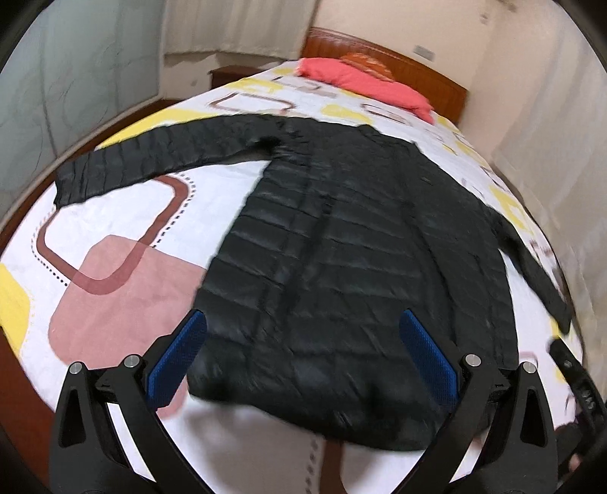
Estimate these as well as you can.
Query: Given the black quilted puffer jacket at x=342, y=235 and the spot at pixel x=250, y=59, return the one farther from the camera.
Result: the spot at pixel x=250, y=59
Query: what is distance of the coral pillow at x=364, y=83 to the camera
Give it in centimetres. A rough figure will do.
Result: 107 cm
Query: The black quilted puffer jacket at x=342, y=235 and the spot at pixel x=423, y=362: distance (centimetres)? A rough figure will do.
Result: 20 cm
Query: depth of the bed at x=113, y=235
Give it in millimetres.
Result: 215 mm
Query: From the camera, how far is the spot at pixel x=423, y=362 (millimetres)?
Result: 79 mm
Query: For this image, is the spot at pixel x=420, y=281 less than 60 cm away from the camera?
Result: yes
